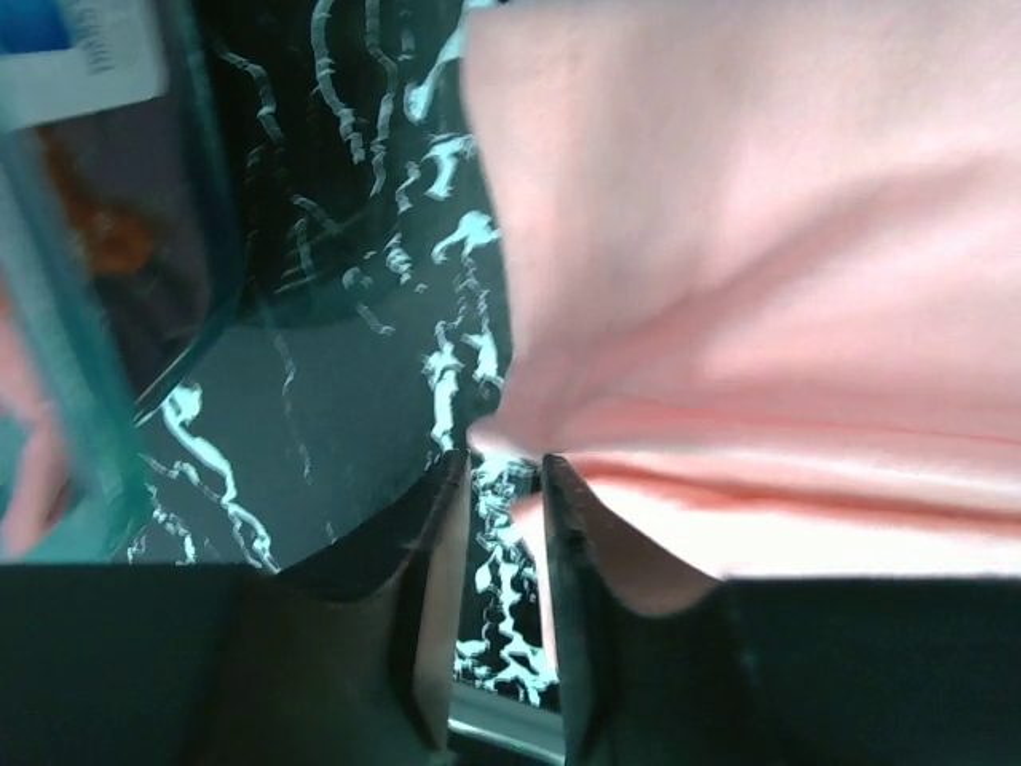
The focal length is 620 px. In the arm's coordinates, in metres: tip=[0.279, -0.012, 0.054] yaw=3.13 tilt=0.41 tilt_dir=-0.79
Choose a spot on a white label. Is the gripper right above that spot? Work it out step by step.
White label: at (112, 67)
Where the gripper would land: (547, 382)
Gap right in the picture ≈ -0.084 m
Gap up in the picture ≈ 0.082 m
Picture right, in the arm's axes = (cos(yaw), sin(yaw)) = (cos(3.13), sin(3.13)) = (-1.000, 0.012)
Picture up, in the arm's axes = (-sin(yaw), cos(yaw)) = (-0.012, -1.000)
Move = gap right · picture right + gap up · picture up = -0.084 · (-1.000, 0.012) + 0.082 · (-0.012, -1.000) = (0.083, -0.083) m
Target = tip + move = (0.279, -0.012) + (0.083, -0.083) = (0.362, -0.095) m
Distance to move = √(0.083² + (-0.083)²) = 0.117 m
Lined up (within 0.02 m)? 0.117 ≥ 0.02, so no
